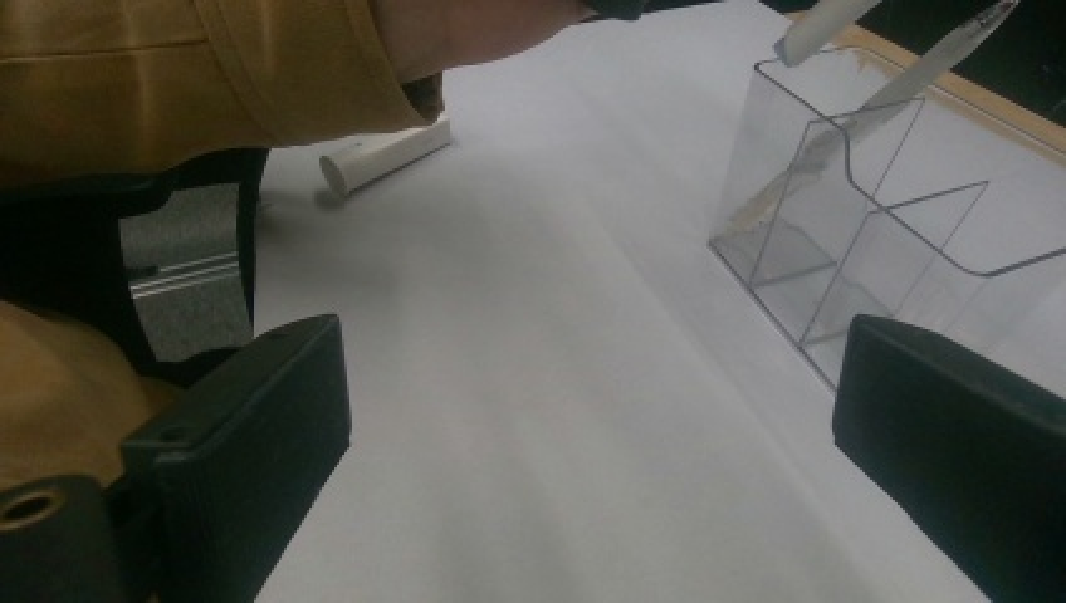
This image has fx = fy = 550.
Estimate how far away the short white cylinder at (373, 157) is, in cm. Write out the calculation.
Physical size ~ 9.1 cm
Endpoints: (328, 180), (448, 120)
Size in pixels = sqrt((448 - 328)**2 + (180 - 120)**2) = 134 px
Depth = focal length * physical size / size in pixels = 550 * 9.1 / 134 = 37.4 cm
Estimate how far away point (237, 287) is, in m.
1.22
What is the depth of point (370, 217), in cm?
32.9
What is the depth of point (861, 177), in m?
0.26
